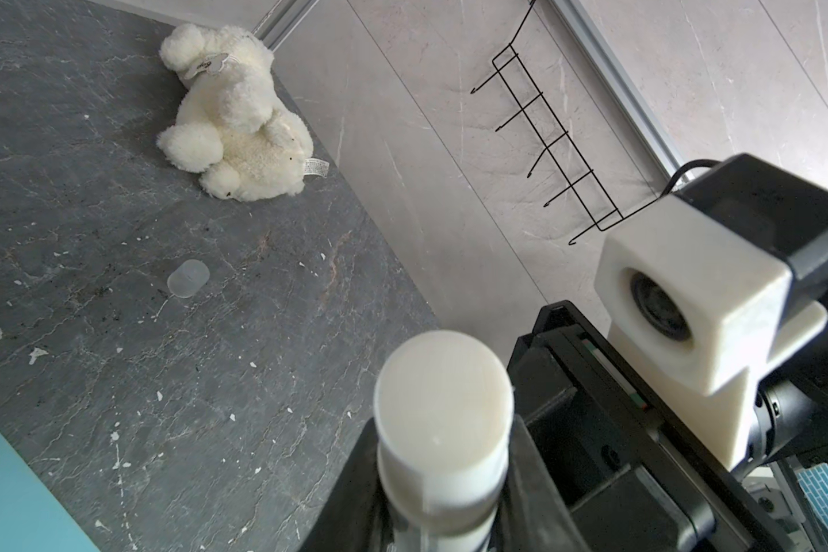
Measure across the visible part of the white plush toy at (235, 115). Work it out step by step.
True size: about 21.1 cm
Edges: (234, 199), (237, 27)
Size in the image = sqrt((237 - 234)^2 + (199 - 27)^2) = 172 px
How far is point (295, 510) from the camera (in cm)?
34.1
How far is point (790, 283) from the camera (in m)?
0.073
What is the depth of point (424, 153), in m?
0.744
